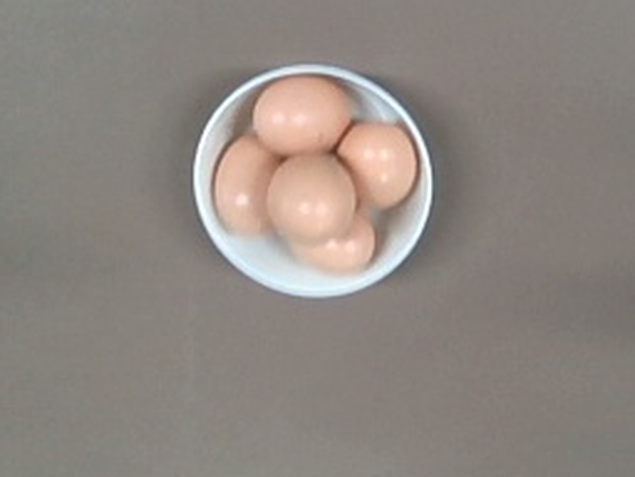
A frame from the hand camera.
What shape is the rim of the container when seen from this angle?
The rim is round, like a circle.

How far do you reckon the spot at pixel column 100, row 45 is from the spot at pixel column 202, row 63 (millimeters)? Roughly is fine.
Around 55 mm.

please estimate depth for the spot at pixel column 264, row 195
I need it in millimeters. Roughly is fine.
Estimated at 488 mm.

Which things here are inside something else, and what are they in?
Eggs in a bowl

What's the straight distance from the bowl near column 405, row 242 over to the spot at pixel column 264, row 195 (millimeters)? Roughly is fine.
I get 76 mm.

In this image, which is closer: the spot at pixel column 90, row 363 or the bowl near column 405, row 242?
The bowl near column 405, row 242 is closer to the camera.

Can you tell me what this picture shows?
It shows a white bowl holding several light brown eggs on a plain grey-brown surface, seen from above.

